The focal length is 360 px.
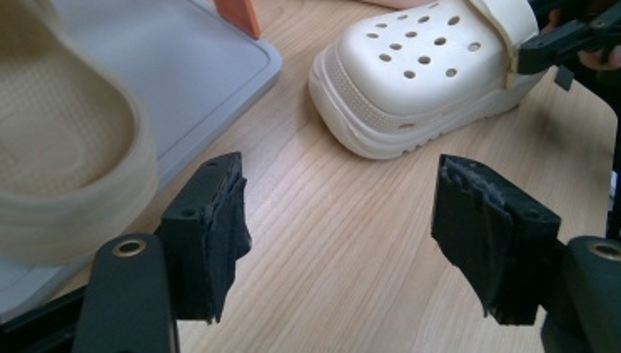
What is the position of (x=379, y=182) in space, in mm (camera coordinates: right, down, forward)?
(50, 5, 264)

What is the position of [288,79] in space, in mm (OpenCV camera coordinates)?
(-18, -77, 287)

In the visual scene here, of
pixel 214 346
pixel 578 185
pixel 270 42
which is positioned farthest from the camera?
pixel 578 185

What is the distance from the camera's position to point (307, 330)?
19.6cm

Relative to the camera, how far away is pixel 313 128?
0.27 m

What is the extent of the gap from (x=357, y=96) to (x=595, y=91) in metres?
0.42

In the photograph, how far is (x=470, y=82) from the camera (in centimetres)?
25.7

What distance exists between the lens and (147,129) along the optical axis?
156 millimetres

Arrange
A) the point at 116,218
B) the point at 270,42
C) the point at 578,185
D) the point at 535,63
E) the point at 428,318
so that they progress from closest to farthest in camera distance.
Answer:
the point at 116,218 → the point at 428,318 → the point at 535,63 → the point at 270,42 → the point at 578,185

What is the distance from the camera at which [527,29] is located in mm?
248

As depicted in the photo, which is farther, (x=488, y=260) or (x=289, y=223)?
(x=289, y=223)

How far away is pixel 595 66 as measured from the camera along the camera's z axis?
275 mm

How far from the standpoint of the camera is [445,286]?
23.8 cm

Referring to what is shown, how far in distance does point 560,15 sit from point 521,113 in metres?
0.10

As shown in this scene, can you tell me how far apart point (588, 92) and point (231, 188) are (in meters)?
0.52

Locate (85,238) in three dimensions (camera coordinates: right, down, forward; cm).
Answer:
(-9.3, 2.6, 14.8)

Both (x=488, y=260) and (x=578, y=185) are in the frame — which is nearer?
(x=488, y=260)

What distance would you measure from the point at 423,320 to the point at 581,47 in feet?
0.68

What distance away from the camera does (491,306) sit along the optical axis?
0.263ft

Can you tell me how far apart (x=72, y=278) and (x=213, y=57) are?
167 millimetres

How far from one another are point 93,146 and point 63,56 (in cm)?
4.3

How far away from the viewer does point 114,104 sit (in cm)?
16.1

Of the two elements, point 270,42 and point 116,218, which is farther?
point 270,42
